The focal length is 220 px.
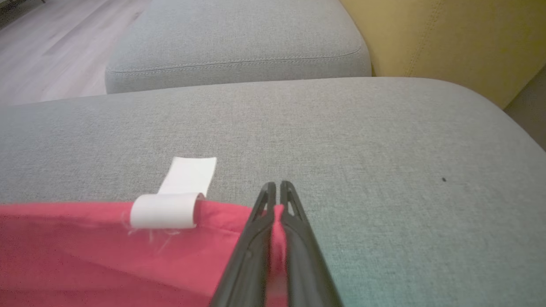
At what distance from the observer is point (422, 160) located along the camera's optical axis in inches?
7.74

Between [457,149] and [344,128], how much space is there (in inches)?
4.35

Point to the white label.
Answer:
(178,197)

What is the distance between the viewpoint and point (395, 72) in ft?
1.422

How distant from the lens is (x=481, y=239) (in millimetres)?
149

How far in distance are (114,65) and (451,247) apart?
568 millimetres

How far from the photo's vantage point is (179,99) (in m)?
0.282

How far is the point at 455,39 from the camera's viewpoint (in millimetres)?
353

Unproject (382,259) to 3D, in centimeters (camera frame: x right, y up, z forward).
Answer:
(7.5, -7.2, 14.1)

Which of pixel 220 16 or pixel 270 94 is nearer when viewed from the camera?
pixel 270 94

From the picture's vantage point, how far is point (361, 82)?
30.4cm

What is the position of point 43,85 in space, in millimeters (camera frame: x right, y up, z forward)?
(-1135, 340, 1060)

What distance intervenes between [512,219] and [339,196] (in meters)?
0.140

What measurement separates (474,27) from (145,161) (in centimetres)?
49.8

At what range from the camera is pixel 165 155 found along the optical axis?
204mm

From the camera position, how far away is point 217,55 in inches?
16.37

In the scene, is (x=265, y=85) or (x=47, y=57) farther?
(x=47, y=57)
